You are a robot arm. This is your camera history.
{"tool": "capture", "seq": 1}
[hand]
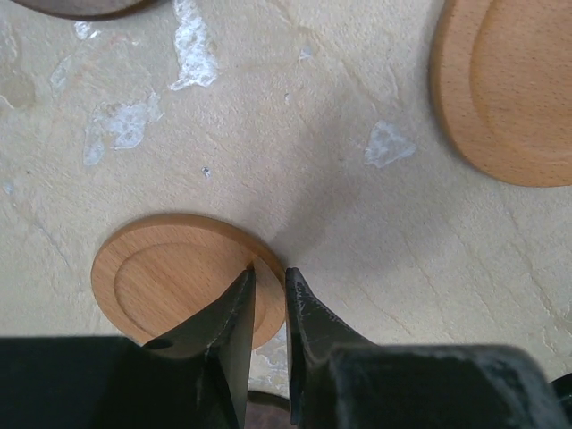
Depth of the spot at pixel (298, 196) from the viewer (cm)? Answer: approx. 13.4 cm
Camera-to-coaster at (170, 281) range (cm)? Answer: approx. 15.3 cm
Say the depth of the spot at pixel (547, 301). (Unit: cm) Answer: approx. 16.2 cm
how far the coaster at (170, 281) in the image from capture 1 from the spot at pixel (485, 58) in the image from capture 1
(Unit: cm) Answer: approx. 14.2 cm
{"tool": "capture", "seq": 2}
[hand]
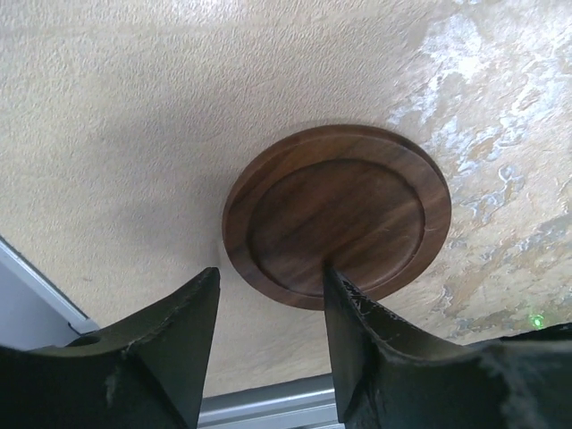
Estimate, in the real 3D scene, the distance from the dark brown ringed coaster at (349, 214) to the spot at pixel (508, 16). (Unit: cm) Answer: approx. 7.8 cm
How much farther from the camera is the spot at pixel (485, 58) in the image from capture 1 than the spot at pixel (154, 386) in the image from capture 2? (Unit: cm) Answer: 2.5 cm
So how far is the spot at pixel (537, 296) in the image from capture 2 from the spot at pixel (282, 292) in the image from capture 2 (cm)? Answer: approx. 12.9 cm
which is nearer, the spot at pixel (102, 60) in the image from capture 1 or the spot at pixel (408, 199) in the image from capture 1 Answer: the spot at pixel (102, 60) in the image from capture 1
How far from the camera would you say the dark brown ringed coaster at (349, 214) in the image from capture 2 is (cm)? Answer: approx. 13.2 cm
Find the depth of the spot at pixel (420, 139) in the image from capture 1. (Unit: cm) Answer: approx. 11.9 cm
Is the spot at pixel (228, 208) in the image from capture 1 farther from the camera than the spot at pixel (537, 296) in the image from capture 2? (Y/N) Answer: N
